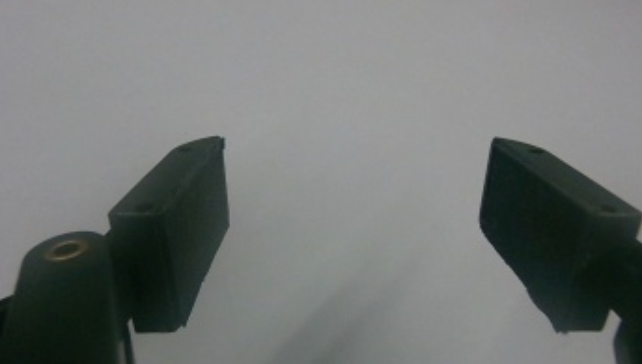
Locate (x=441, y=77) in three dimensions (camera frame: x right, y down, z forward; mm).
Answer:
(72, -63, 240)

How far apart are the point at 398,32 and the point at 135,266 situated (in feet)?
0.786

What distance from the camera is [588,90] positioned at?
0.804 feet

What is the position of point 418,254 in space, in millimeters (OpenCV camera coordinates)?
(40, 29, 163)

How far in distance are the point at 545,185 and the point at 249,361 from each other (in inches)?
4.08

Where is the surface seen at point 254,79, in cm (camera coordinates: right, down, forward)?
(-3.6, -5.7, 22.4)

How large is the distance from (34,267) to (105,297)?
17mm

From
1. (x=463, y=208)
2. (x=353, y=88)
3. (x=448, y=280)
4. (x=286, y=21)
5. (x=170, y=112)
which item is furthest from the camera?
(x=286, y=21)

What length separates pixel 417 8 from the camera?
0.951 ft

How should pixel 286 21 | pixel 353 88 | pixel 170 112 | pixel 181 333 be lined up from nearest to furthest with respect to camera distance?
pixel 181 333
pixel 170 112
pixel 353 88
pixel 286 21

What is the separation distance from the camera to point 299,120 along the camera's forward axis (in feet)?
0.676

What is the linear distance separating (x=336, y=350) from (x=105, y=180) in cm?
11.8

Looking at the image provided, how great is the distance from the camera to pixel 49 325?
0.187ft

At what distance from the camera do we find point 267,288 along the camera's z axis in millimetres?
149

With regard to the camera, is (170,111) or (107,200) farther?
(170,111)

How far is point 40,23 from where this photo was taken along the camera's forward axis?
238 millimetres

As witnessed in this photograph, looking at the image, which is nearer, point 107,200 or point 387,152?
point 107,200

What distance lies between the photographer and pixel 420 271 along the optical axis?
0.518ft

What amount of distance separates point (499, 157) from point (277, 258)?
9.2 centimetres

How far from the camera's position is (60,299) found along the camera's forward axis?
2.42 inches

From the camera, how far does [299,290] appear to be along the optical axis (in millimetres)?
149

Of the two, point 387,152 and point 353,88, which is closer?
point 387,152

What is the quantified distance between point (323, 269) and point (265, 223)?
0.031 metres
